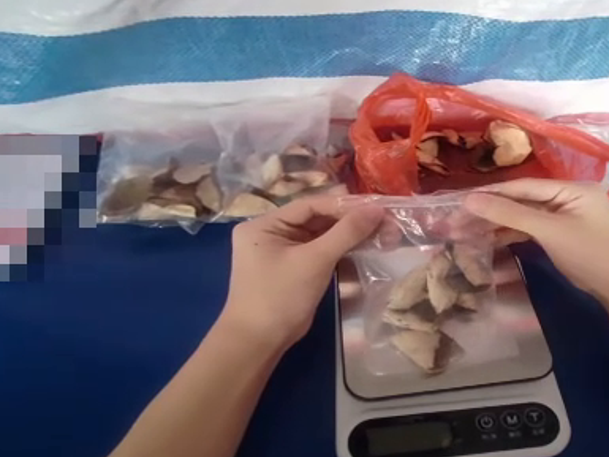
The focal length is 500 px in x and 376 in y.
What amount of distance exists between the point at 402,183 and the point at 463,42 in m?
0.16

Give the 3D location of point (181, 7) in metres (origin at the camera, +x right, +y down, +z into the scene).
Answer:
(-0.079, -0.197, 0.355)

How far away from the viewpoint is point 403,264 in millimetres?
300

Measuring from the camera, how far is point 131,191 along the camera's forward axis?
1.336 ft

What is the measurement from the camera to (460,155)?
0.44 meters

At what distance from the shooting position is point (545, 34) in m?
0.34

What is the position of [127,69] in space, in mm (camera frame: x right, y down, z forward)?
(-128, -161, 416)

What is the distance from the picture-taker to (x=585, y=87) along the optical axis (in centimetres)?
40.3

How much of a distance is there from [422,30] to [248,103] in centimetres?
16.9

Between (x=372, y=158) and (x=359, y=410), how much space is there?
0.686 feet

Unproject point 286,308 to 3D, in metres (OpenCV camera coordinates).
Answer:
(-0.007, 0.057, 0.288)

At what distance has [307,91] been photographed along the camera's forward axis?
43.8 centimetres

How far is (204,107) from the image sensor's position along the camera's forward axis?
0.45m

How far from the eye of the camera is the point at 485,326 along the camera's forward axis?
1.015 ft

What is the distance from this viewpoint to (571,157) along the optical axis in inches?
15.72
